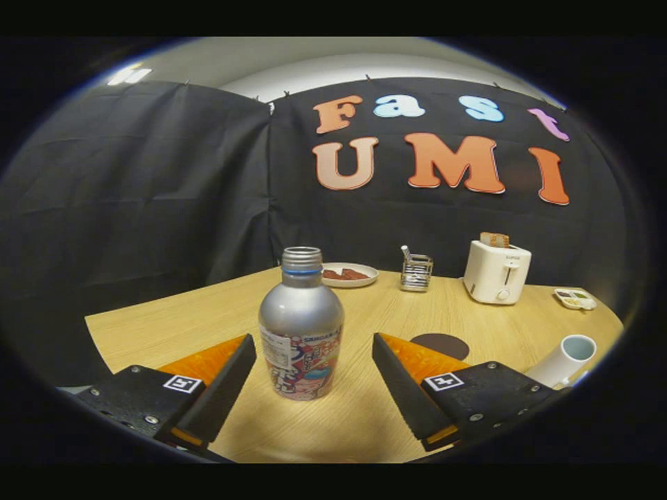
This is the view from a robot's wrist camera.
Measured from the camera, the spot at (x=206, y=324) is 0.356 m away.
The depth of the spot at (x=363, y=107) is 0.942 m.
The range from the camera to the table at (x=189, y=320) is 0.360 m.
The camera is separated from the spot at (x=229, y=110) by 1.003 m.
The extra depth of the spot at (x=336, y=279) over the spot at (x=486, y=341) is 0.382 m.
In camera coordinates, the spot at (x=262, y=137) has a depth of 1.232 m.
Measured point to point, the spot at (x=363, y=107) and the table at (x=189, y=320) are 1.236 m apart.
